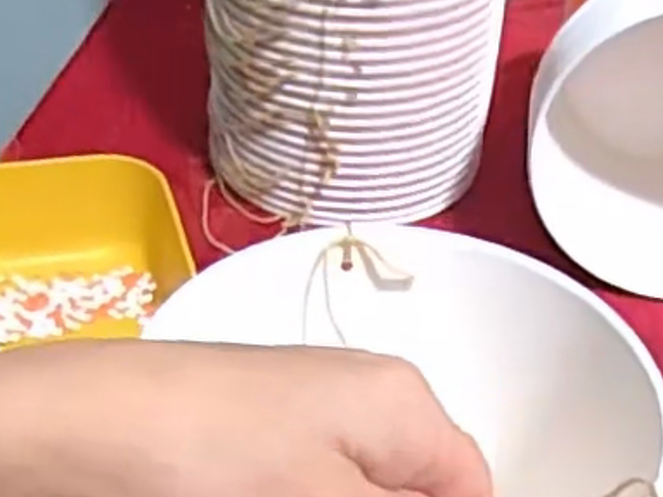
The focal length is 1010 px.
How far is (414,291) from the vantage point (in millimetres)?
383

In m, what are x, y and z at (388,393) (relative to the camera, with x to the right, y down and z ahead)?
(0.013, 0.034, 0.229)

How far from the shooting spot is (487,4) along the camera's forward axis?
569mm

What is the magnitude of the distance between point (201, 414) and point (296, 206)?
0.38 meters

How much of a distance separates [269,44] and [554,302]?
226 millimetres

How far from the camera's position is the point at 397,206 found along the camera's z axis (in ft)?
1.96

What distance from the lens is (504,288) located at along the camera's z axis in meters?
0.38

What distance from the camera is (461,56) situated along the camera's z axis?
573 millimetres

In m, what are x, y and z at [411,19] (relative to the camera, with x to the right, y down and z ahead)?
(0.041, -0.115, 0.517)

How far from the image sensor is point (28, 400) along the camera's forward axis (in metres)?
0.21

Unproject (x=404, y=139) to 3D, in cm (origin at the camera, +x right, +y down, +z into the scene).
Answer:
(4.1, -6.0, 56.5)

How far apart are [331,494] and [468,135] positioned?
16.44 inches

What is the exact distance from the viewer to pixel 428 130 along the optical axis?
1.899ft

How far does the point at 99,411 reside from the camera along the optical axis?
0.21 m

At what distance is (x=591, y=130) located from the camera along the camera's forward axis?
2.090 feet

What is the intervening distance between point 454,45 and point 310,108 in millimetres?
90

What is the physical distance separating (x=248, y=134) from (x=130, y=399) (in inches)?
14.89

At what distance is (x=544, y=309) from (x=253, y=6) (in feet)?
0.77
